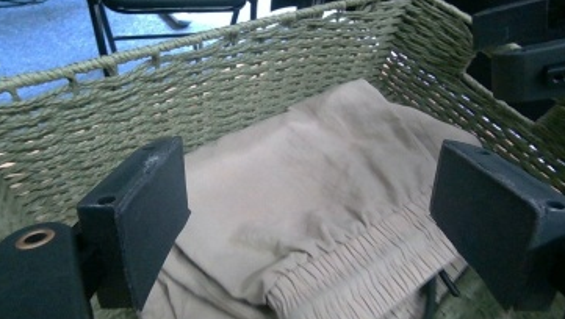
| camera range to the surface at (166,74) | 22 cm |
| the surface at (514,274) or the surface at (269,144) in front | the surface at (514,274) |
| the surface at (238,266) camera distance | 24 cm |
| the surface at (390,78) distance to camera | 40 cm |
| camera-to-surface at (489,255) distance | 8 cm |
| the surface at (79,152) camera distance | 22 cm |
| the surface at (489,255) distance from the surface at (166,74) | 20 cm |
